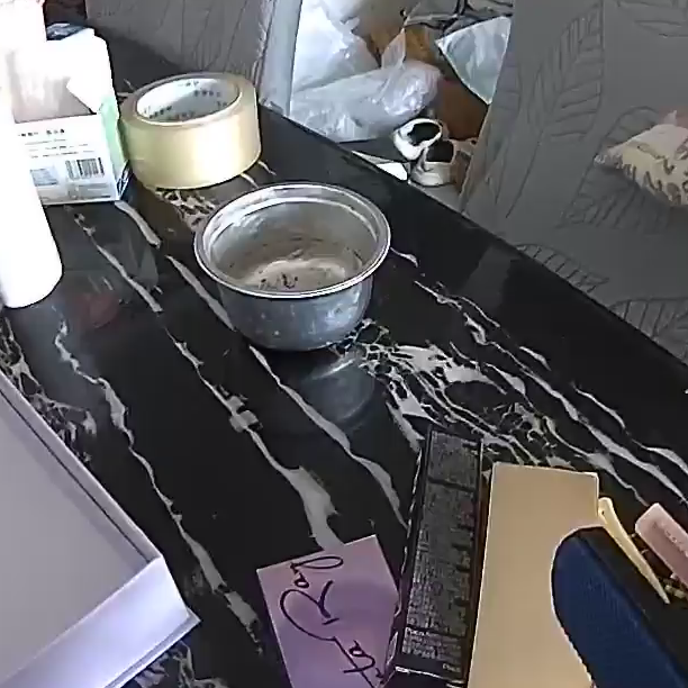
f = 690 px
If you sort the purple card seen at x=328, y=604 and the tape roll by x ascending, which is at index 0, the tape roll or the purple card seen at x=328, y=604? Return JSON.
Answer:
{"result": "the tape roll"}
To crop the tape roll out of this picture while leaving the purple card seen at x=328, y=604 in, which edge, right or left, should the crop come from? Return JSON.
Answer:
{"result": "left"}
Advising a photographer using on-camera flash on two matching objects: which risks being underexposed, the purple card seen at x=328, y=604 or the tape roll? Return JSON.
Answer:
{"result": "the tape roll"}
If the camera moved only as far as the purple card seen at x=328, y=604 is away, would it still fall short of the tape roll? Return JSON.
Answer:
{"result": "yes"}
